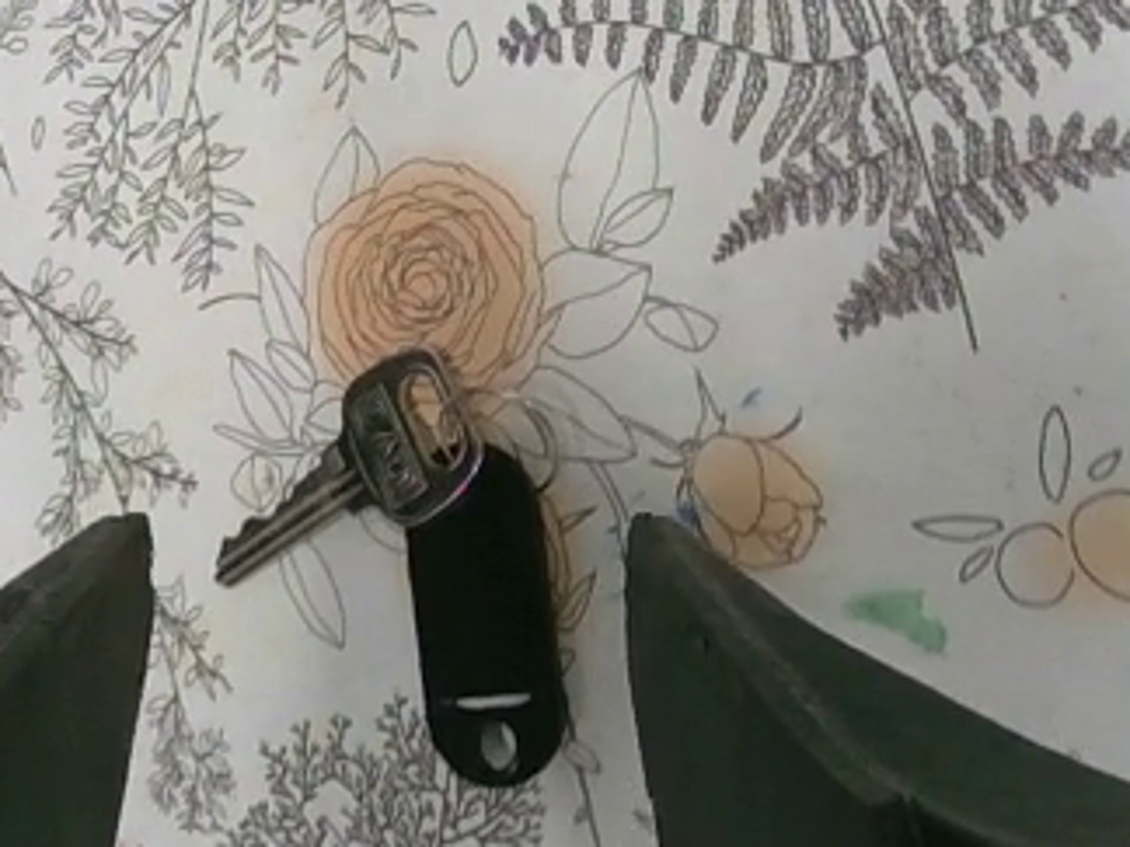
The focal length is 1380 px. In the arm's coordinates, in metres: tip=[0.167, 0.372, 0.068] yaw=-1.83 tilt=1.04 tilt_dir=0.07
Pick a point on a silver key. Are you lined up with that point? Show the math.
Silver key: pixel (406, 458)
Where the gripper would land, going straight down: (560, 532)
Offset right in the image: about -0.023 m
Offset up in the image: about 0.010 m
Image right, in the arm's axes = (cos(yaw), sin(yaw)) = (cos(-1.83), sin(-1.83)) = (-0.256, -0.967)
Image up, in the arm's axes = (-sin(yaw), cos(yaw)) = (0.967, -0.256)
Move = offset right * image right + offset up * image up = -0.023 * (-0.256, -0.967) + 0.010 * (0.967, -0.256) = (0.016, 0.020) m
Target = tip + move = (0.167, 0.372) + (0.016, 0.020) = (0.183, 0.392) m
Length of the move = sqrt(0.016^2 + 0.020^2) = 0.026 m
Lined up (within 0.02 m)? 0.026 >= 0.02, so no
